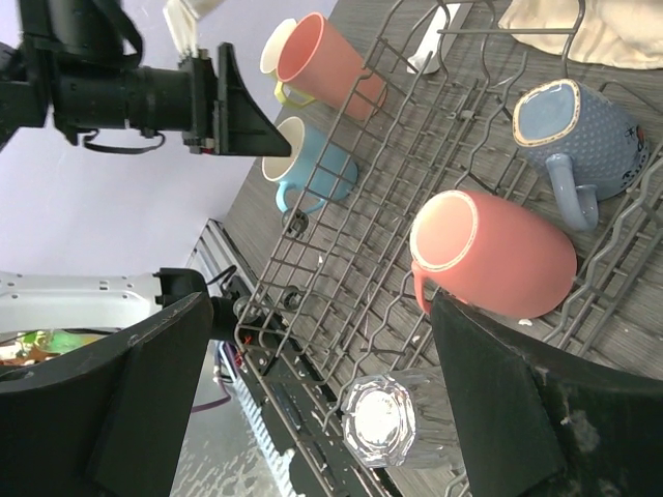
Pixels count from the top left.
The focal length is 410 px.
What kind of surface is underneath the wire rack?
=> The rack is on a grey surface that looks like wood.
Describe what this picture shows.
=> A robot's gripper is above a metal dish rack holding a pink mug, a dark blue mug and a clear glass, with more mugs beside the rack and another robot arm at the left.
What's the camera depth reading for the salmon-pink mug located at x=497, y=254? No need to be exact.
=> Around 25 cm.
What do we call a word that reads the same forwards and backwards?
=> It is called a palindrome.
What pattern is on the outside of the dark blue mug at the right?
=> Small light dots
